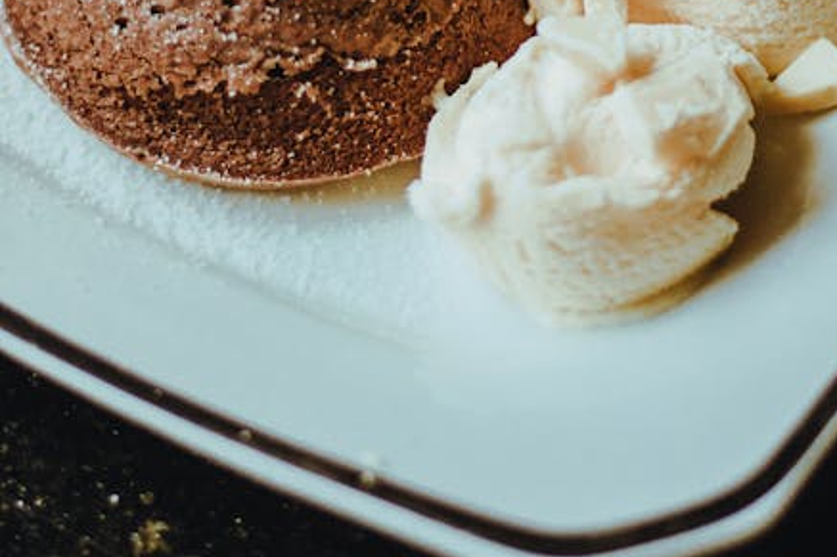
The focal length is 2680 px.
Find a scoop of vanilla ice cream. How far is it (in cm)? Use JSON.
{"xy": [594, 148], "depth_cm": 38.3}
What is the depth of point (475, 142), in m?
0.39
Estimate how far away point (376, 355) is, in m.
0.39
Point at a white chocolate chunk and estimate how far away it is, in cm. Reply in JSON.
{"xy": [816, 81], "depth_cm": 40.5}
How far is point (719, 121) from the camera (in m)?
0.39
